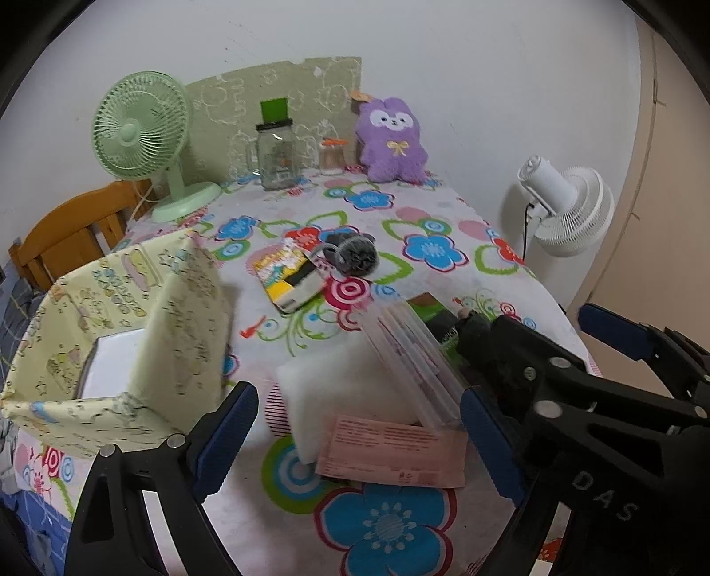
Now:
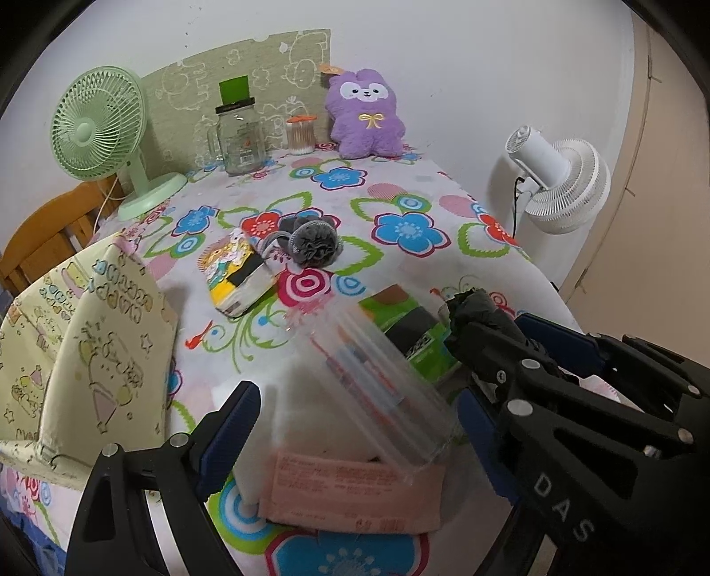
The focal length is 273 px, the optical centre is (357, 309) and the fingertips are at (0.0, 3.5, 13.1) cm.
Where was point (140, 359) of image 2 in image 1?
[207, 339]
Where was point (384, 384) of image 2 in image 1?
[427, 358]
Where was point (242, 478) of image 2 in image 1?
[301, 440]
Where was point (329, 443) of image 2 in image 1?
[378, 409]
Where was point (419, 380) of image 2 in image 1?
[449, 362]
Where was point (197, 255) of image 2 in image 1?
[244, 260]
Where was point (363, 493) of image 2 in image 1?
[406, 449]
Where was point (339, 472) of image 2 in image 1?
[387, 432]
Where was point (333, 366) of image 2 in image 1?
[385, 346]
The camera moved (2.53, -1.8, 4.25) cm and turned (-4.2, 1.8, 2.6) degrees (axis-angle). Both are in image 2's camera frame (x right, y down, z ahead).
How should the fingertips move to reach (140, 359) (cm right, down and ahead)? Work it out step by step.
In image 1: (207, 339)
Lens distortion: too large to triangulate
Depth by eye ≈ 12.9 cm
Right of the camera ≈ -13.7 cm
Down from the camera ≈ 3.1 cm
Offset = (right, down, depth) - fingertips = (-13.7, 3.1, 12.9) - (0.0, 3.5, 13.1) = (-13.7, -0.4, -0.2) cm
If I closed now, would that point be between the fingertips? no
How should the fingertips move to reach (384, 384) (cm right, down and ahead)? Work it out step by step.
In image 1: (427, 358)
Lens distortion: small
With the camera's turn undone = (427, 358) rotated by (4.2, -1.8, -2.6) degrees = (419, 334)
Disparity in y = 334 - 384 = -50 px
Pixels from centre = 334 - 309 = 25 px
Depth = (focal length × move down - pixels from centre × move ahead) / disparity = (273 × (-1.8) - 25 × 4.25) / (-50) = (-491.4 - 106.25) / (-50) = -597.65 / (-50) = 12.0 cm
Right of the camera = (x - centre x) × depth / focal length = (384 - 357) × 12.0 / 273 = 1.2 cm
Down from the camera = (y - centre y) × depth / focal length = (384 - 309) × 12.0 / 273 = 3.3 cm
Offset = (right, down, depth) - fingertips = (1.2, 3.3, 12.0) - (0.0, 3.5, 13.1) = (1.2, -0.2, -1.1) cm
If I closed now, would that point be between the fingertips? yes
